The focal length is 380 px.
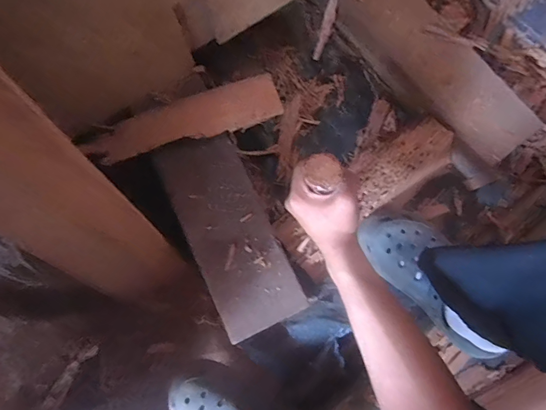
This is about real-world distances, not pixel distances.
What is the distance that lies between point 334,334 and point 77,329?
1.260 feet

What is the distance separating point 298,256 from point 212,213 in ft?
0.451

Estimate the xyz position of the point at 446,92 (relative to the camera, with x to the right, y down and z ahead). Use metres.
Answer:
(0.270, -0.174, 0.591)

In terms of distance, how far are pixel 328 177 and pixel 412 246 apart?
21.9cm

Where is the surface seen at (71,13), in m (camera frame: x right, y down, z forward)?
(-0.219, -0.208, 0.413)

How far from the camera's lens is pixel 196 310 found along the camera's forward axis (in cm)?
60.1

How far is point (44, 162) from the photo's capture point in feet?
1.173

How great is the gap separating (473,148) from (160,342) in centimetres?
57.0

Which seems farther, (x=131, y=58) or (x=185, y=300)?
(x=185, y=300)

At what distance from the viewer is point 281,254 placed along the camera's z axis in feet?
1.733

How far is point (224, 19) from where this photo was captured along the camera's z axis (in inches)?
21.76

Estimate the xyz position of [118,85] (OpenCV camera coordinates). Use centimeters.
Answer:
(-21.2, -16.4, 52.1)

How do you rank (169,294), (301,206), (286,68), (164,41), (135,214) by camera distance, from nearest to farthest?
(301,206) → (135,214) → (164,41) → (169,294) → (286,68)

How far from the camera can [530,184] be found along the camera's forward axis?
62.0 centimetres

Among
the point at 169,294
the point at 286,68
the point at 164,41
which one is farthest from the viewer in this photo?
the point at 286,68

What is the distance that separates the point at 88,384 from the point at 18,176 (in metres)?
0.358

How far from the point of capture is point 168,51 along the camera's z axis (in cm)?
52.3

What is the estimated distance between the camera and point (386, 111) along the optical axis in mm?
625

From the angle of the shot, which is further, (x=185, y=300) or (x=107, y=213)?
(x=185, y=300)

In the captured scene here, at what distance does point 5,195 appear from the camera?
1.195 ft

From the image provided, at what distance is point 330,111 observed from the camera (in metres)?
0.639

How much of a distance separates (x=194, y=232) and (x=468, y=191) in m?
0.447

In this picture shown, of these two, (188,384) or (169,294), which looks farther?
(169,294)
